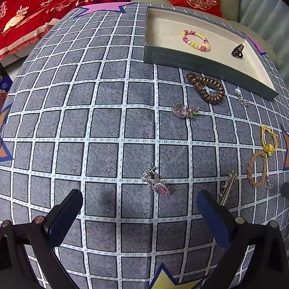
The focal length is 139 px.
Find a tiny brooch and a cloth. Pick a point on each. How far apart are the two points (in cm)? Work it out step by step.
Tiny brooch: pixel (156, 182), depth ≈ 14.1 cm
Cloth: pixel (102, 123), depth ≈ 15.2 cm
Offset in the image plane ≈ 8.8 cm
Depth offset = 15.2 − 14.1 = 1.1 cm
Total distance = √(offset in the image plane² + depth offset²) = √(8.8² + 1.1²) = 8.9 cm
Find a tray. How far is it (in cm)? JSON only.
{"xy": [205, 62], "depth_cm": 15.6}
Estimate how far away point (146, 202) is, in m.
0.137
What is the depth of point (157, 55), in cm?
15.9
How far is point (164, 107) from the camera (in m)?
0.162
